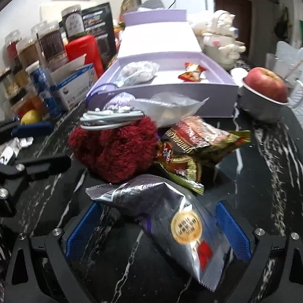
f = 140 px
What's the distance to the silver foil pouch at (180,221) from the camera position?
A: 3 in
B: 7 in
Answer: A: 3 in
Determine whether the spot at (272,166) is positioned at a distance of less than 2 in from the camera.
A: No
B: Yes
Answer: A: No
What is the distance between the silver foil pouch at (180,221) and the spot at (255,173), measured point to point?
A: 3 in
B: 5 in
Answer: B: 5 in
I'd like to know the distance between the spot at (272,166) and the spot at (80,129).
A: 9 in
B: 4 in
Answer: A: 9 in
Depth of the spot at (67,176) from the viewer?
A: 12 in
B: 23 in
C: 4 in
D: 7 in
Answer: D: 7 in
